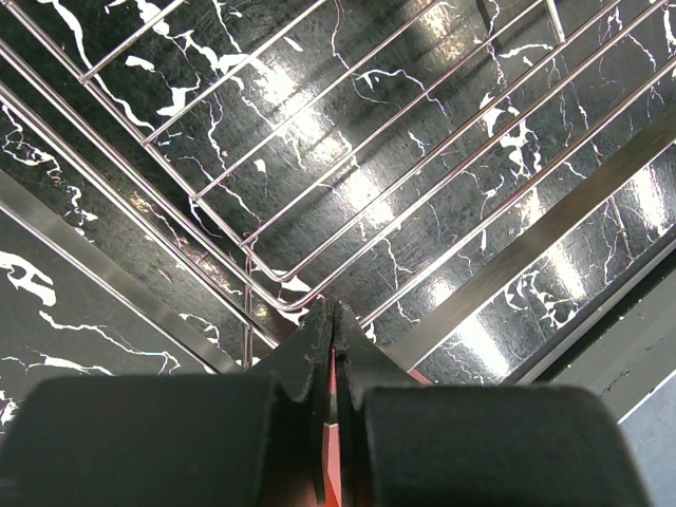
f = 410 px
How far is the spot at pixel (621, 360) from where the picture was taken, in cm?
37.3 cm
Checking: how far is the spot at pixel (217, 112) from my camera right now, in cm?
19.5 cm
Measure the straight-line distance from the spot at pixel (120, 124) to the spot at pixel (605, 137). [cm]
29.7 cm
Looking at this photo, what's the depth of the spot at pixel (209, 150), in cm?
19.9 cm
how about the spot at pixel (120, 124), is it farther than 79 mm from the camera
yep
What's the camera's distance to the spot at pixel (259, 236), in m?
0.223 m
